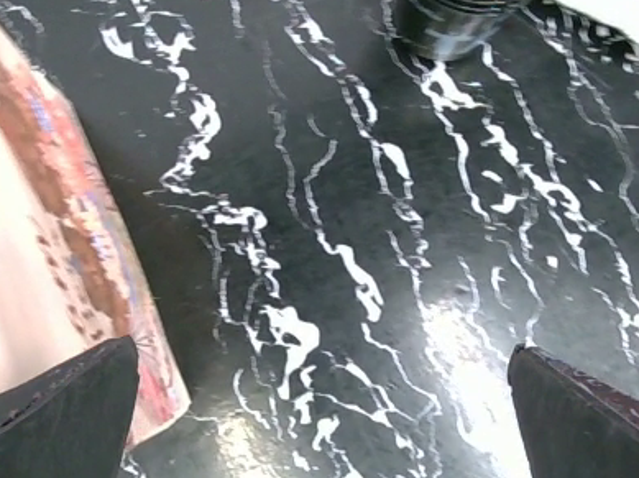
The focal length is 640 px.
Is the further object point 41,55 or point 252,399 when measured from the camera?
point 41,55

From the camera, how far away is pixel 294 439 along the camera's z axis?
39.2 cm

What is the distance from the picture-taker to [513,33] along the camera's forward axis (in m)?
0.436

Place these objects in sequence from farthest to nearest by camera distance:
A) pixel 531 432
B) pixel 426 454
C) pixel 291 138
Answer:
pixel 291 138 > pixel 426 454 > pixel 531 432

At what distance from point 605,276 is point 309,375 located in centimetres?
20.4

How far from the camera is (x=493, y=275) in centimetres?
41.2

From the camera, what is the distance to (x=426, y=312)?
1.334 feet

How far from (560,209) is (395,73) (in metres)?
0.142

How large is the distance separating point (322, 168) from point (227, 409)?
0.539 feet

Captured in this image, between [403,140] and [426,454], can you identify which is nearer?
[426,454]

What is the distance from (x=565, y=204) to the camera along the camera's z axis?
420 mm

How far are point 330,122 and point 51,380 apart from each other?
33.1 cm

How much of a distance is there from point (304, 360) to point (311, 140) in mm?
142

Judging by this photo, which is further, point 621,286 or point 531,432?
point 621,286

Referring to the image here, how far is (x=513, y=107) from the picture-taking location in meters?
0.429

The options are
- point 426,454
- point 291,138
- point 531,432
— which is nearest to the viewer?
point 531,432

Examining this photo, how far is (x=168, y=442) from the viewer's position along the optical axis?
1.277 feet

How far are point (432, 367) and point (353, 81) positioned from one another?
0.193 m

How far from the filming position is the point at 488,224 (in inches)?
16.39

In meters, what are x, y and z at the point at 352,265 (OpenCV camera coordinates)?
(0.021, 0.017, 0.409)

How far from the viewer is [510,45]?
1.426 feet

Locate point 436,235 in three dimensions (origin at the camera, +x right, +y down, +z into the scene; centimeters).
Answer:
(7.6, -0.2, 41.4)

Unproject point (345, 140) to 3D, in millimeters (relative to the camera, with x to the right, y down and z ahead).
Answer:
(17, -64, 421)
